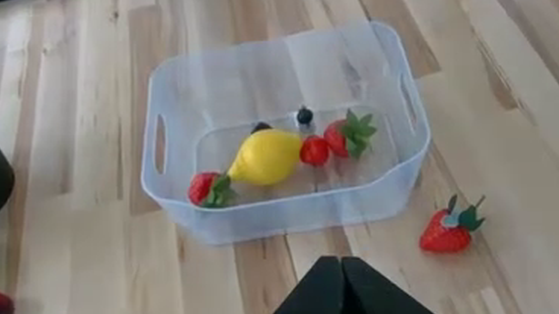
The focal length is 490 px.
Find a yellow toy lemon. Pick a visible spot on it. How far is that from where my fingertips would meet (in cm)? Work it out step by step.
Where the fingertips would meet: pixel (348, 283), depth ≈ 11.0 cm
Yellow toy lemon: pixel (266, 157), depth ≈ 37.9 cm
Ahead = object depth - fingertip depth = 37.9 - 11.0 = 26.9 cm
Right of the fingertips ≈ -3.8 cm
Down from the fingertips ≈ -5.0 cm
Straight-line distance = sqrt(ahead^2 + right^2 + down^2) = sqrt(26.9^2 + (-3.8)^2 + (-5.0)^2) = 27.6 cm
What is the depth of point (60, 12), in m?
0.566
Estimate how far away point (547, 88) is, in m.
0.419
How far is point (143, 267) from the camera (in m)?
0.375
